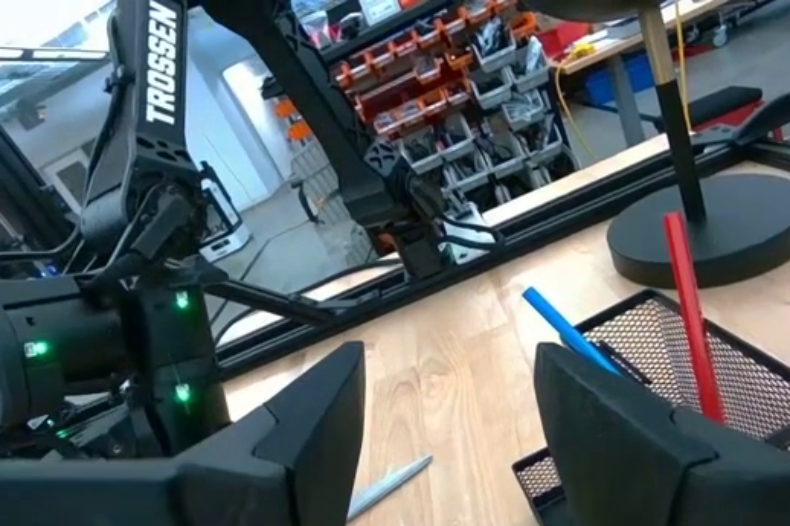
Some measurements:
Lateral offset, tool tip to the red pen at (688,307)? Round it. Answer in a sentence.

Laterally, the red pen at (688,307) lies away from the gripper tips by 11 cm right.

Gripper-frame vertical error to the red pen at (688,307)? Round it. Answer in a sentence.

For the arm to point straight at the red pen at (688,307), its up/down shift in the gripper's own frame is 3 cm down.

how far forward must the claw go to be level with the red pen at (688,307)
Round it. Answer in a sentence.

The remaining forward travel before the fingers are even with the red pen at (688,307) is 10 cm.

